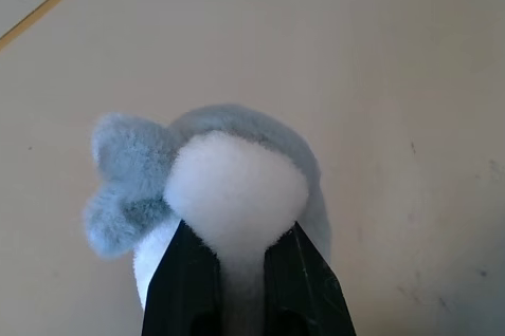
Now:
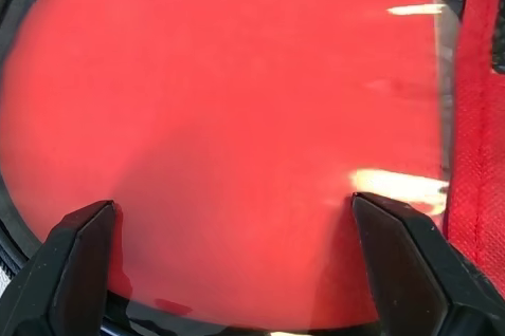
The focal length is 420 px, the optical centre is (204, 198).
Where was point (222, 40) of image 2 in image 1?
out of view
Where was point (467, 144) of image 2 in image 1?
out of view
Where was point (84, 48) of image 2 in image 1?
out of view
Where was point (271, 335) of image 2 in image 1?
out of view
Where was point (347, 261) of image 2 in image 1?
out of view
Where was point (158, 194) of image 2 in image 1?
out of view
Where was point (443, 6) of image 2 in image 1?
out of view
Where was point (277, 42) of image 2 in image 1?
out of view
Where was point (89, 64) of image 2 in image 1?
out of view
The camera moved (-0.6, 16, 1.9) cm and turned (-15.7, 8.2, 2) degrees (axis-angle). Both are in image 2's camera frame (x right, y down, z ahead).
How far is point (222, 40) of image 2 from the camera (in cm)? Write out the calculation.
Match in image 1: out of view, so can't triangulate
Estimated depth ≈ 15.0 cm
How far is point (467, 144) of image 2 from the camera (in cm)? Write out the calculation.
Match in image 1: out of view, so can't triangulate
Estimated depth ≈ 13.3 cm
